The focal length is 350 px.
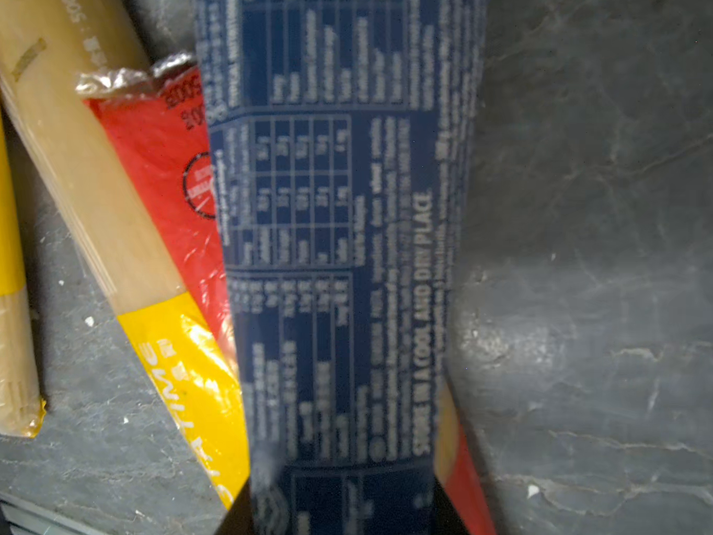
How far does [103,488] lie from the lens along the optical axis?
0.905 ft

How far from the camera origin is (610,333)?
0.136 m

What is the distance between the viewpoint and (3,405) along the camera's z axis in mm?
228

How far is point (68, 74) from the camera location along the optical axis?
13.2 cm

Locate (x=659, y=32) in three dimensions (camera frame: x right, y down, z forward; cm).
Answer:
(8.8, -6.4, 10.6)

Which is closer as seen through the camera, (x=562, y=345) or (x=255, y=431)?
(x=255, y=431)

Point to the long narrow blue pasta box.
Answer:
[328, 227]

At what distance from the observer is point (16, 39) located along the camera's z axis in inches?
5.14

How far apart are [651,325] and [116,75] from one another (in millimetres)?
211

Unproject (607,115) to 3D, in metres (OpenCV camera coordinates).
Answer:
(0.080, -0.045, 0.115)

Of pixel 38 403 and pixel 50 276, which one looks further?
pixel 38 403

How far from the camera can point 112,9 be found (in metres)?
0.135

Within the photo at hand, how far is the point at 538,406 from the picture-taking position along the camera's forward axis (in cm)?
15.4

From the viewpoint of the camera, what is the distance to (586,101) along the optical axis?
11.5 centimetres

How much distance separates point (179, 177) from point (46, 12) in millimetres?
80

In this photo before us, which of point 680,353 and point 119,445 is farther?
point 119,445

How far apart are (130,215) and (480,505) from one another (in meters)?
0.192
